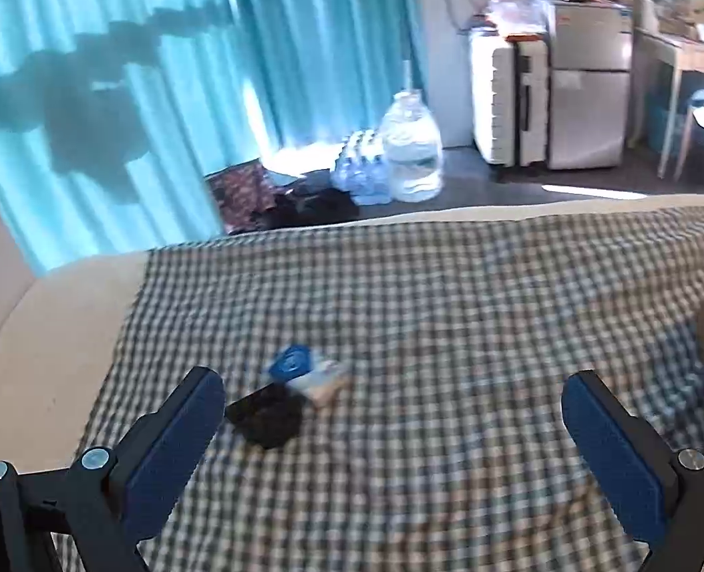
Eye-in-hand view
1. Point to the green-and-white checked cloth. (Use null if it's out of view.)
(475, 332)
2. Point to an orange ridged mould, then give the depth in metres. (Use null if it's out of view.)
null
3. the depth at the spot at pixel (230, 111) in metres?
1.83 m.
